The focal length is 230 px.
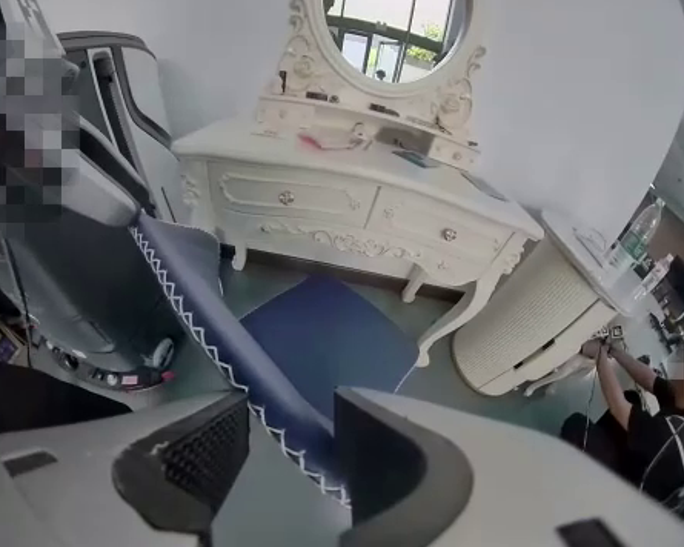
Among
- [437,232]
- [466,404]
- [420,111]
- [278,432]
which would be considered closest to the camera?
[278,432]

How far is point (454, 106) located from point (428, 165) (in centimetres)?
29.4

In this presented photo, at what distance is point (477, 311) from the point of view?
785 millimetres

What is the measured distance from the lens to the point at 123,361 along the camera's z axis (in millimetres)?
514

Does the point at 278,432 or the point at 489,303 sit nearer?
the point at 278,432

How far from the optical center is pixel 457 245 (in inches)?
23.46

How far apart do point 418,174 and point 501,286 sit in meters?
0.703

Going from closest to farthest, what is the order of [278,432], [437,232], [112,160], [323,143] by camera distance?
[278,432], [112,160], [323,143], [437,232]

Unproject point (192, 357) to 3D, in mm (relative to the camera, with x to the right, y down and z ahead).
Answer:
(-581, 340, 765)

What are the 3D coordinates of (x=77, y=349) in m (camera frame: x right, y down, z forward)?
(-0.804, 0.242, 0.411)

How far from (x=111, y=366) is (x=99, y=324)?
25.3cm

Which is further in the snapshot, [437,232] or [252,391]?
[437,232]

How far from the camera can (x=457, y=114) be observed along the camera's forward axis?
697 millimetres

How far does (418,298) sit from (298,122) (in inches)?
43.66

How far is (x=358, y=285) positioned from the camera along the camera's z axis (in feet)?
4.298

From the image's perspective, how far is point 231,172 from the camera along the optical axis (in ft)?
1.484

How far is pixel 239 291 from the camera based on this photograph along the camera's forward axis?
1067 millimetres

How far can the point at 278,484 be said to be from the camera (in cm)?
58.4

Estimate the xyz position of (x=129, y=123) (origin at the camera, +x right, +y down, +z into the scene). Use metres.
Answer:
(-0.500, -0.387, 0.364)

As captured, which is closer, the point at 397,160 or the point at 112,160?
the point at 112,160

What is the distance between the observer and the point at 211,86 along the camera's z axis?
59.2 cm

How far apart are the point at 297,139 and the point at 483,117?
68.1 cm

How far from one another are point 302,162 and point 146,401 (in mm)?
951
